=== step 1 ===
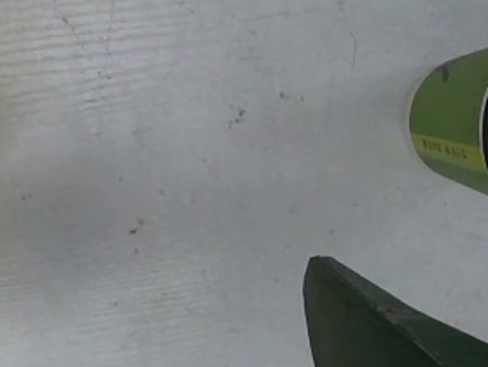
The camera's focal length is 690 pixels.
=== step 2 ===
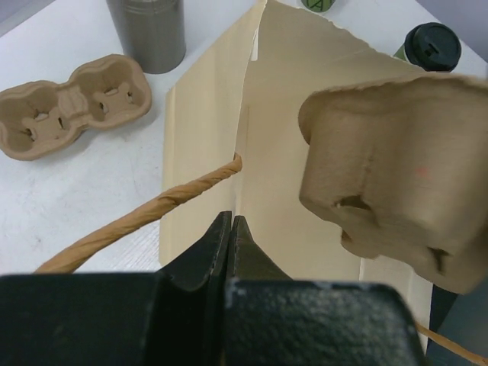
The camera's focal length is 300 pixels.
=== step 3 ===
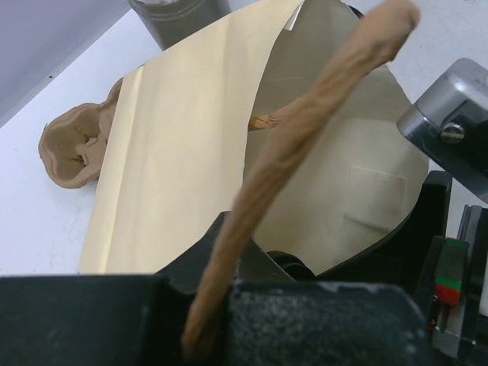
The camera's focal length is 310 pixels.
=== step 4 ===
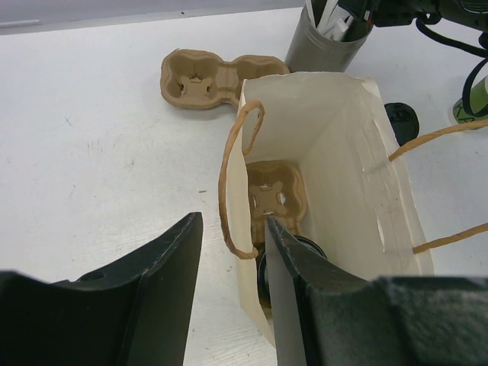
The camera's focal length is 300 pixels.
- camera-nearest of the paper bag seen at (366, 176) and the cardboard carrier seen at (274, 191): the paper bag
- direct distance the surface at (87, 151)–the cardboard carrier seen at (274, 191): 315 millimetres
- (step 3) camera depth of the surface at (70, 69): 503 millimetres
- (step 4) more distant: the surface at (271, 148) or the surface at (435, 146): the surface at (435, 146)
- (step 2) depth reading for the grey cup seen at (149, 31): 403 millimetres
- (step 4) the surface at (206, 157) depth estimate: 509 millimetres
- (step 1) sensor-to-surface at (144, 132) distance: 360 millimetres
